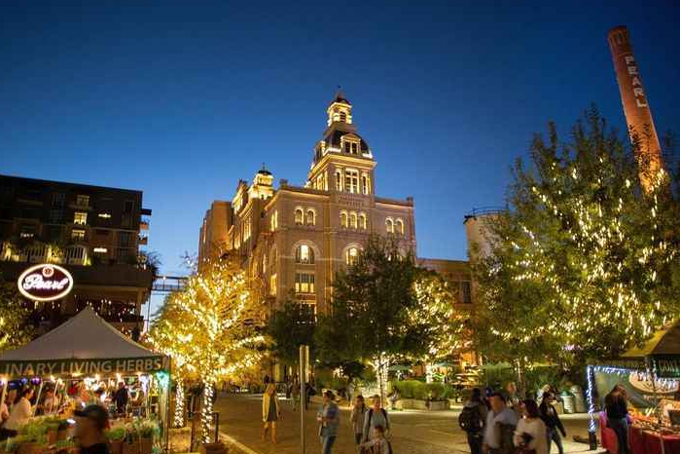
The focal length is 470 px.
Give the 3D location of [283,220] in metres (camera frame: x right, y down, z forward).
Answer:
(-6.70, -0.73, 55.88)

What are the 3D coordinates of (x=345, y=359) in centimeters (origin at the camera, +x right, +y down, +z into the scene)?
(39, 883, 3107)

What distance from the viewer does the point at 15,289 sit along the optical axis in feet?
91.9

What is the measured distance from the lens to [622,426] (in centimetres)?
1107

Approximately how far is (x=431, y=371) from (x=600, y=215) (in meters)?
26.1

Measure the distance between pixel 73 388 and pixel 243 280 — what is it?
40.7 feet

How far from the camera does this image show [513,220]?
20892 millimetres

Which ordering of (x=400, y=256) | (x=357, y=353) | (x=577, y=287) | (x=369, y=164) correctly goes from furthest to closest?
(x=369, y=164) → (x=400, y=256) → (x=357, y=353) → (x=577, y=287)

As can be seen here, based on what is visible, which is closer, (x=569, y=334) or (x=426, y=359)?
(x=569, y=334)

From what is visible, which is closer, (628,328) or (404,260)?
(628,328)

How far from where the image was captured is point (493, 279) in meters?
24.0

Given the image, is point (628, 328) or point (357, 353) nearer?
point (628, 328)

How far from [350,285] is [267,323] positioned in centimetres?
1619

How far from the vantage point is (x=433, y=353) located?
3003 centimetres

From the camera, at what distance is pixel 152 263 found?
4645 centimetres

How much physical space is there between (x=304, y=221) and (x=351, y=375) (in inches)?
1044

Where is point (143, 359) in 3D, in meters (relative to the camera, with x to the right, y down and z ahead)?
(-3.83, 2.59, 9.11)

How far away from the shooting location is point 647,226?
54.6 feet

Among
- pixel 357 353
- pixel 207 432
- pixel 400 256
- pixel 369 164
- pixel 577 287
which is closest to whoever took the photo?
pixel 207 432

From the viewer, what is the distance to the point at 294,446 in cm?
1448

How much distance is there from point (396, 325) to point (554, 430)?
54.3ft

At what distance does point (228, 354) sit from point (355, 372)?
58.9ft

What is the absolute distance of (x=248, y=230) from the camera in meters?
70.8
